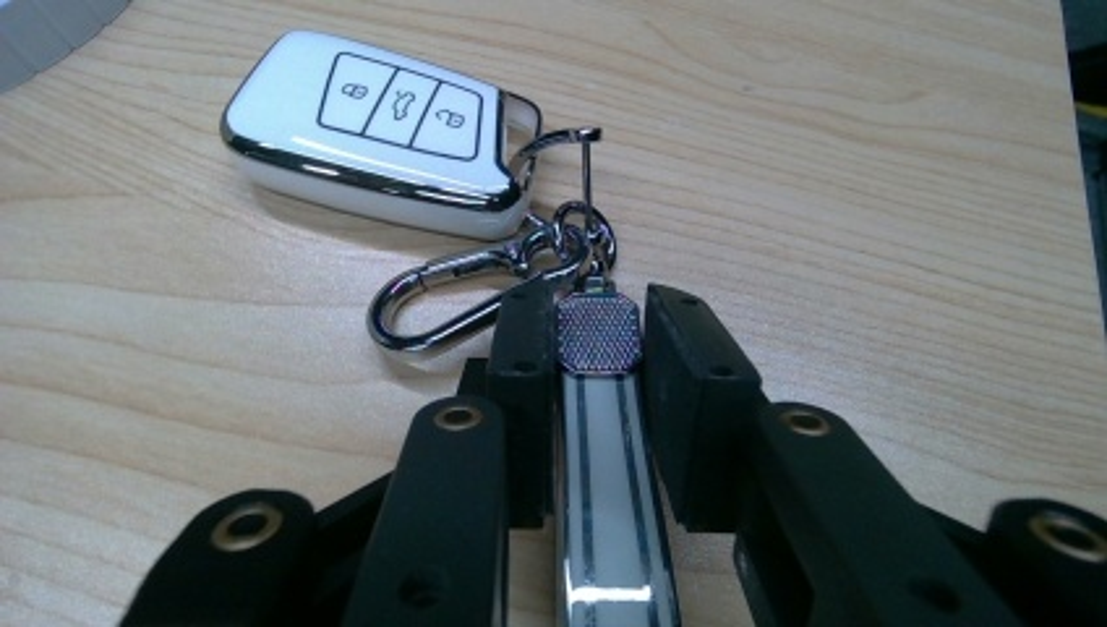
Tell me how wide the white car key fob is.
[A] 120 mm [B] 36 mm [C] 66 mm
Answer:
[B]
